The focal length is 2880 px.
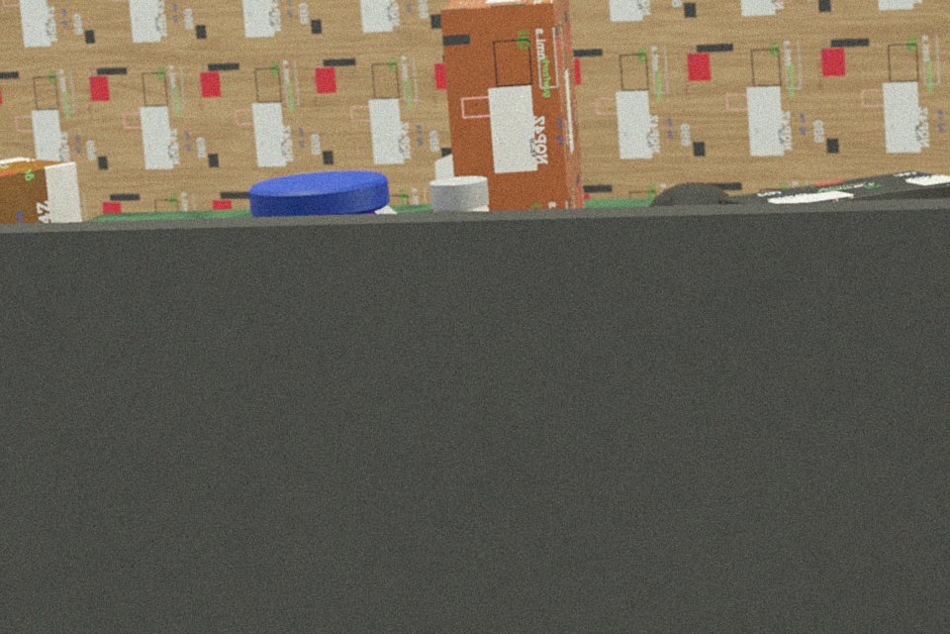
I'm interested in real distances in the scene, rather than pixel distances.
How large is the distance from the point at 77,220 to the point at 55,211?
0.016 m

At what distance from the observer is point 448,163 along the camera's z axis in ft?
15.337

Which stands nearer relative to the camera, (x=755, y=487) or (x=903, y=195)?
(x=755, y=487)

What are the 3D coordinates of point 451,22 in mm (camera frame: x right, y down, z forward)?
(-13, -164, 1604)

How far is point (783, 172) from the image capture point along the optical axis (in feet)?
15.356

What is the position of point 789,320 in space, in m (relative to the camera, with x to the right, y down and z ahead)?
(0.097, 0.001, 0.888)

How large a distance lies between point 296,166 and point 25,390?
13.351 ft

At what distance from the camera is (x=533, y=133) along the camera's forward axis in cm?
161.2

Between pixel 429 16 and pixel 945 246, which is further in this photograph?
pixel 429 16

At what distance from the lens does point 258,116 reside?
5050 mm

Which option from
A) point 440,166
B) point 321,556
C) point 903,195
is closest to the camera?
point 321,556

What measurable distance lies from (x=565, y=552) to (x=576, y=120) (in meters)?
0.841

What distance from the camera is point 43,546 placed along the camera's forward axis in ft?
3.259

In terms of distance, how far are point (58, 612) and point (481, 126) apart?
66.8cm

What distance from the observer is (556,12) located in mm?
1622

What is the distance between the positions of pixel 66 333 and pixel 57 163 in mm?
703

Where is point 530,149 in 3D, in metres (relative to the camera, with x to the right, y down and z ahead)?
(0.031, -0.094, 1.613)

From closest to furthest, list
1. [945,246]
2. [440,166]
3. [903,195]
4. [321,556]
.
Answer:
[945,246] → [321,556] → [903,195] → [440,166]

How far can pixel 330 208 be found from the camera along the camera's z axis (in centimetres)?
140.3

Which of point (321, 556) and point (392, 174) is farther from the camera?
point (392, 174)

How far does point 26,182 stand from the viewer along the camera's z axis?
1.644 metres

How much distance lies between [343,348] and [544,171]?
0.686 meters

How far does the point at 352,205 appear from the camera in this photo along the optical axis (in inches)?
55.37
